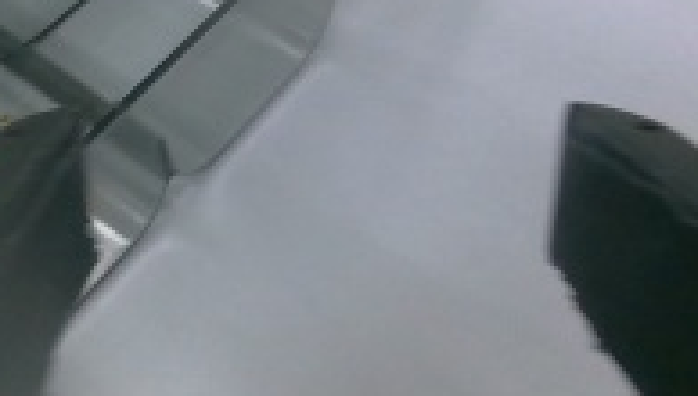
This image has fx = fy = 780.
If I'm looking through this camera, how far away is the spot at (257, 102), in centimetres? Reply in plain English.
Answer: That's 18.4 cm.
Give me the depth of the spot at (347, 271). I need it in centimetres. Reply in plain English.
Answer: The depth is 16.6 cm.
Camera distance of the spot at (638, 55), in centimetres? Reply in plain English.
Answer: The camera is 19.8 cm from the spot at (638, 55).
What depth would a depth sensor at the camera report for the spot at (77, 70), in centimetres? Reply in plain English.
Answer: It's roughly 18.6 cm from the lens.
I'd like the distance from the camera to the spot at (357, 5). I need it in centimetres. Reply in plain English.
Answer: Roughly 20.2 cm.
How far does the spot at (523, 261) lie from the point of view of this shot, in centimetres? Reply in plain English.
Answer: Its depth is about 17.0 cm.
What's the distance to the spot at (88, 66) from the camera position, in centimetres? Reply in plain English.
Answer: Its depth is about 18.7 cm.
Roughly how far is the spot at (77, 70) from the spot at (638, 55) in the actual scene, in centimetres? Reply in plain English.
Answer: 13.8 cm
